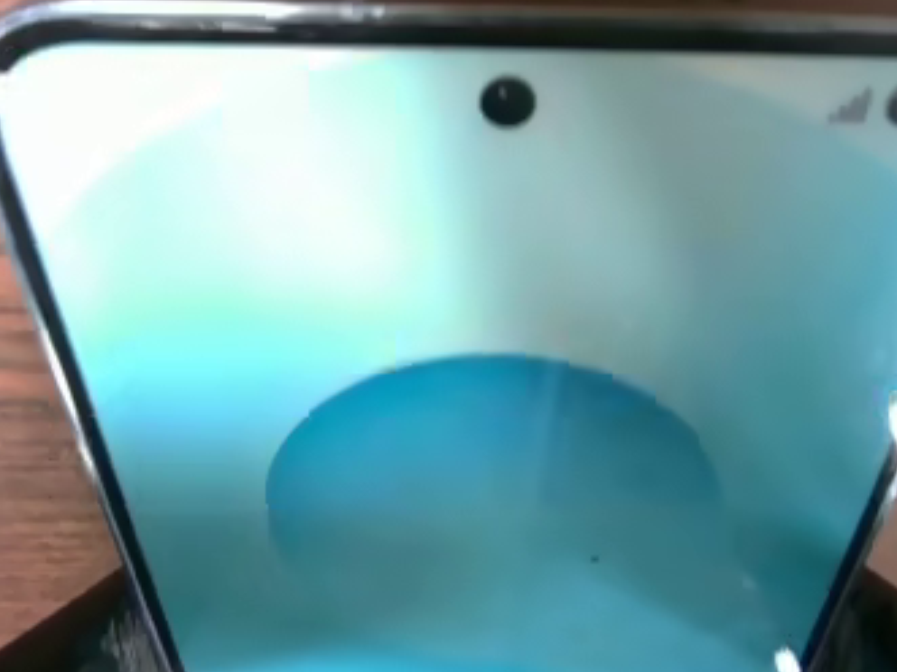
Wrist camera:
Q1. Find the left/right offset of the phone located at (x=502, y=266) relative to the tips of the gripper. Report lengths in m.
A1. 0.002 right

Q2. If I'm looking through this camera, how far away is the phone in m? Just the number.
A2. 0.060

